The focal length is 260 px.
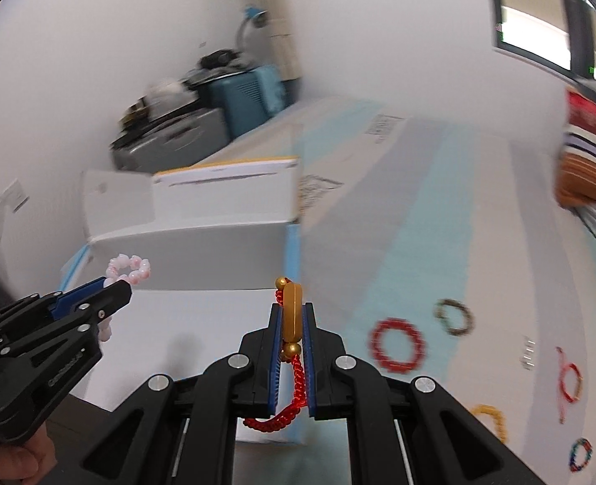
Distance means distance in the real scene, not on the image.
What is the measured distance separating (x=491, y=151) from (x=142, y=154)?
123.3cm

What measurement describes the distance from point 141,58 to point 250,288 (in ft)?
3.583

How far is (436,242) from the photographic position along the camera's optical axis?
0.427m

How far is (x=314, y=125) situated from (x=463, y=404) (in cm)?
97.4

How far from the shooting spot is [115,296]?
140 mm

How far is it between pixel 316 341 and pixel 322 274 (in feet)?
0.998

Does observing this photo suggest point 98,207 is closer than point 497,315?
No

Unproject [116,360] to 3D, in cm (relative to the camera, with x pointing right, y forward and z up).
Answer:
(-27.3, 28.4, -17.6)

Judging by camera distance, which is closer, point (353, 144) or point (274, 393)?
point (274, 393)

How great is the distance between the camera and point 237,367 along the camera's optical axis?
71 millimetres

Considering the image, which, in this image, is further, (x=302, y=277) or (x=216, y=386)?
(x=302, y=277)

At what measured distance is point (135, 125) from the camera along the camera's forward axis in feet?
2.460

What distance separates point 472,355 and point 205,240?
0.382 m

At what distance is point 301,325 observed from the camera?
0.104 meters

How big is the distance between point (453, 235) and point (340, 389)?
476 millimetres

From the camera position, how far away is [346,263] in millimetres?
402

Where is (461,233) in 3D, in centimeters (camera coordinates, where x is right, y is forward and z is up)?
(32.8, 44.1, 2.1)

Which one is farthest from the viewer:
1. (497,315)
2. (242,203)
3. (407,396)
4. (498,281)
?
(242,203)

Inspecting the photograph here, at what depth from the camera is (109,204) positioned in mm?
371

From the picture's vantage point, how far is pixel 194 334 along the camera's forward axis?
0.322m

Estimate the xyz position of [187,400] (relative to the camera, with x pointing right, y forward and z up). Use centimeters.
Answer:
(-3.2, 5.9, -4.6)

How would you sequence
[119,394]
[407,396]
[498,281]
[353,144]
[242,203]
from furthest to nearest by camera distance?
[353,144]
[242,203]
[498,281]
[119,394]
[407,396]

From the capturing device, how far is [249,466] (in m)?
0.193
